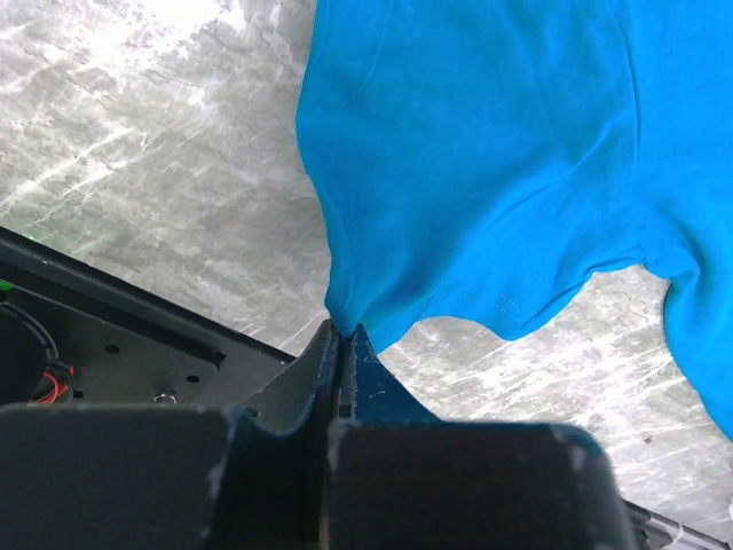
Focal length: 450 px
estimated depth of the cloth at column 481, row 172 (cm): 18.1
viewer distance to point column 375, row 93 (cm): 15.7
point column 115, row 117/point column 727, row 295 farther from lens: point column 727, row 295
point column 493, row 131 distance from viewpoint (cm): 17.3
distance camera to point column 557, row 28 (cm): 15.3
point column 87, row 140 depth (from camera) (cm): 15.4
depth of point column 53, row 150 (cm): 15.5
